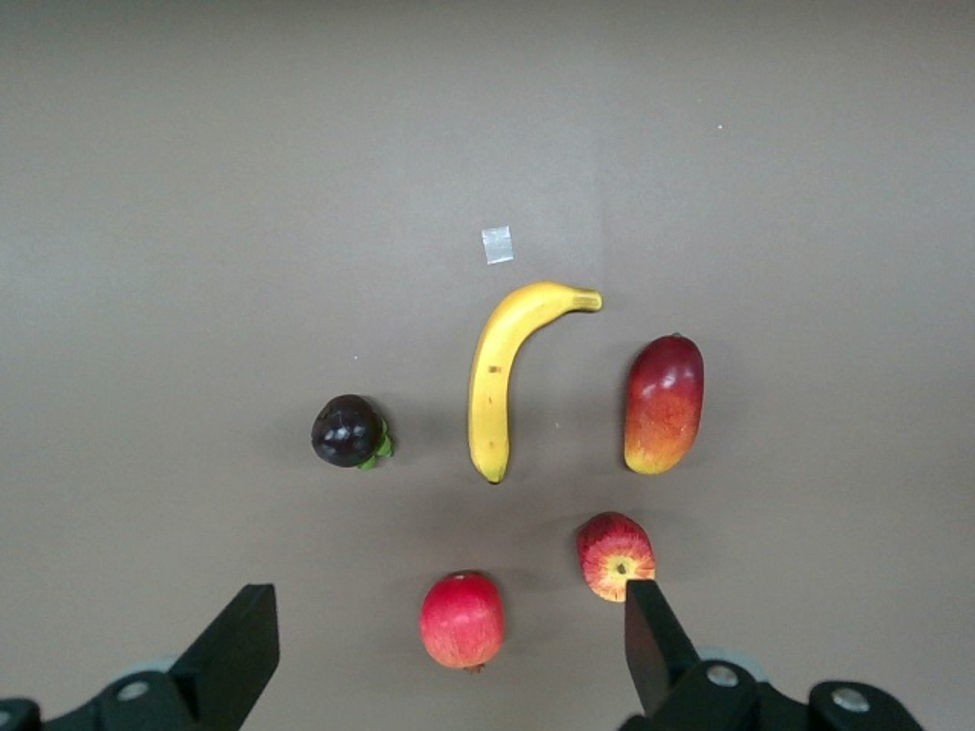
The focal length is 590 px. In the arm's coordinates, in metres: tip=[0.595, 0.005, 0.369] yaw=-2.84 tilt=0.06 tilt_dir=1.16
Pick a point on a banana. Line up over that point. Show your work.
Banana: at (491, 376)
Where the gripper would land: (495, 393)
Gap right in the picture: about -0.003 m
Gap up in the picture: about 0.014 m
Picture right, in the arm's axes = (cos(yaw), sin(yaw)) = (cos(-2.84), sin(-2.84)) = (-0.955, -0.297)
Picture up, in the arm's axes = (-sin(yaw), cos(yaw)) = (0.297, -0.955)
Move = gap right * picture right + gap up * picture up = -0.003 * (-0.955, -0.297) + 0.014 * (0.297, -0.955) = (0.007, -0.012) m
Goal = tip + move = (0.595, 0.005) + (0.007, -0.012) = (0.602, -0.007) m
Distance to move = sqrt(0.007^2 + (-0.012)^2) = 0.014 m
Lined up to begin with (within 0.02 m)? 0.014 < 0.02, so yes
